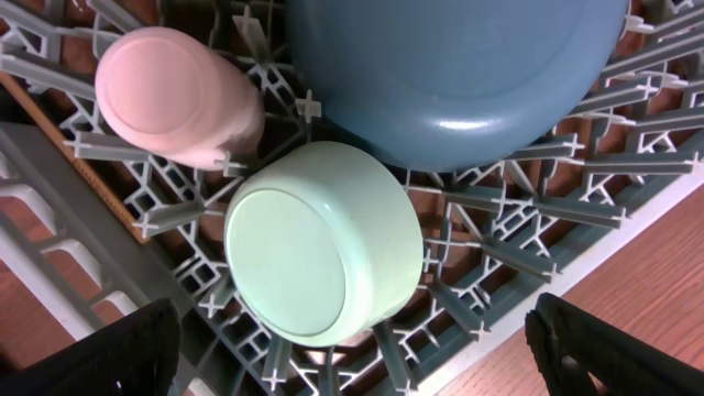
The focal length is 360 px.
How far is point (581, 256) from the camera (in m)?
0.275
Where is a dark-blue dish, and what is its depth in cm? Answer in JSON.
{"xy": [462, 66], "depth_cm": 18.5}
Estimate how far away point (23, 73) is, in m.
0.186
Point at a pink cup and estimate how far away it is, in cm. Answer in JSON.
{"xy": [176, 98], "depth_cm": 16.2}
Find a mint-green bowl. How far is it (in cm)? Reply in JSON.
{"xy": [325, 244], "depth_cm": 16.9}
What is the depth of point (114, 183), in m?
0.259
